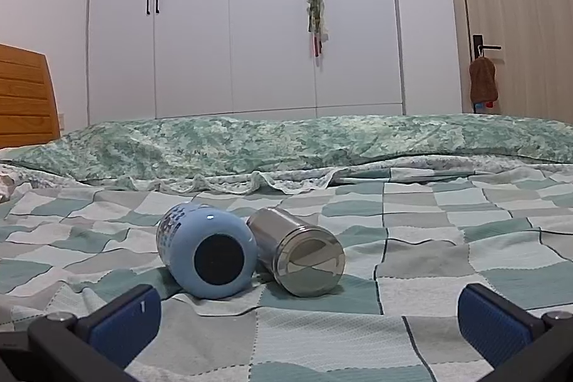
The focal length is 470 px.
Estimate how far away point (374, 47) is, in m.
2.302
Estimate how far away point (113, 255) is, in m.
0.560
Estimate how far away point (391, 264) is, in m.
0.457
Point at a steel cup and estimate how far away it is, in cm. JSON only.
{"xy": [297, 251], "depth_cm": 40.4}
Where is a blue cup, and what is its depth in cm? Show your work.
Pixel: (208, 251)
Edge pixels: (193, 295), (215, 209)
Size in the image = √((215 − 193)² + (295 − 209)²) = 89 px
Physical size ≈ 8.1 cm
Depth = focal length × physical size / size in the image = 470 × 8.1 / 89 = 42.8 cm
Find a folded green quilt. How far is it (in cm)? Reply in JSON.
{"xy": [313, 146], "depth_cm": 120.3}
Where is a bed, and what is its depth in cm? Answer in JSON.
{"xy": [438, 356], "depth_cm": 26.3}
